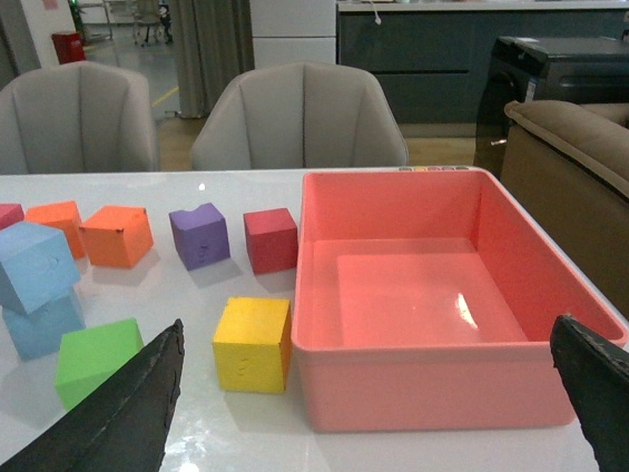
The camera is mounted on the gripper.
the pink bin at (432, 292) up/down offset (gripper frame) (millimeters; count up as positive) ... -257
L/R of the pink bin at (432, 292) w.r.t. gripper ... right
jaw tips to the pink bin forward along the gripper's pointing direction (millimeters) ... 344
